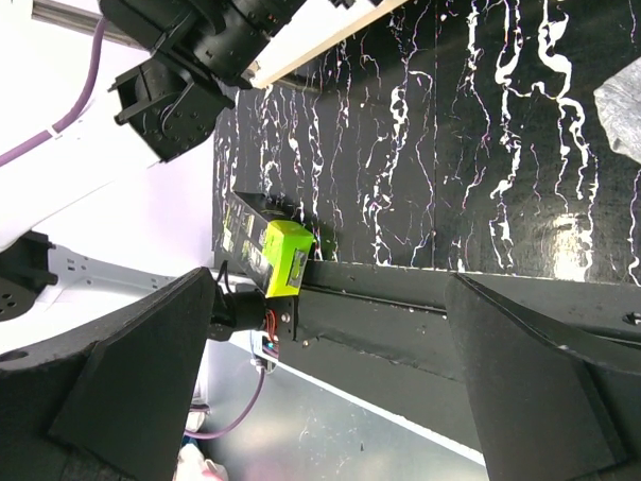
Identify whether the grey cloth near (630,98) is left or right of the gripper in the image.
right

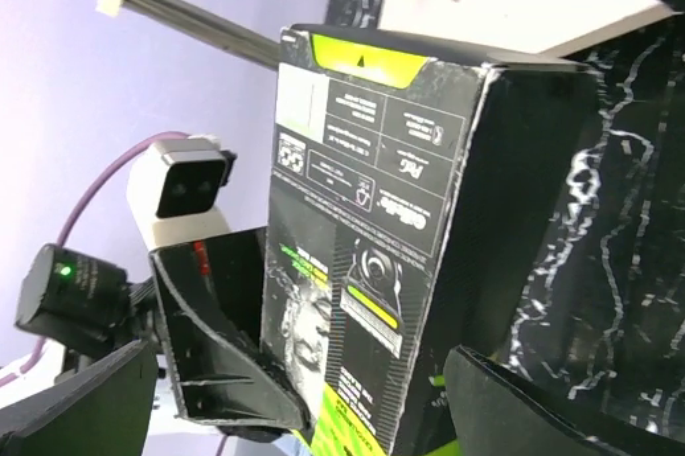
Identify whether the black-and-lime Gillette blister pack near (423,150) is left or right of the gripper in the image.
right

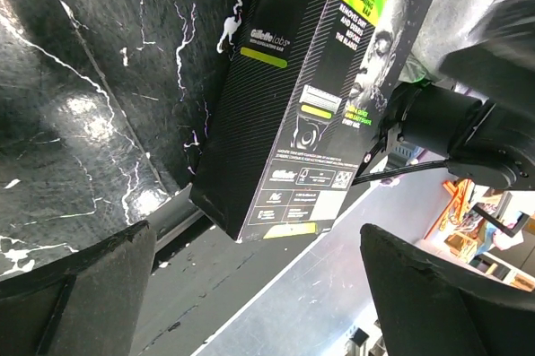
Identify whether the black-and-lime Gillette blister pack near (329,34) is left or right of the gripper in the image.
right

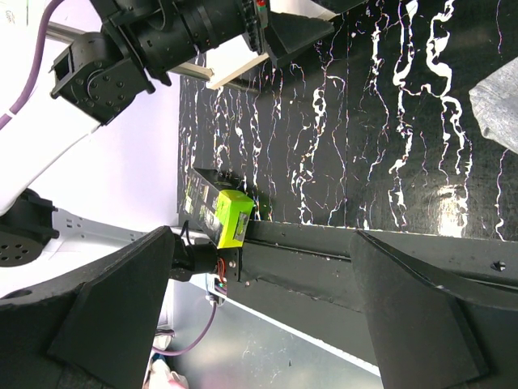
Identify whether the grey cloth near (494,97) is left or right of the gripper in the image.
right

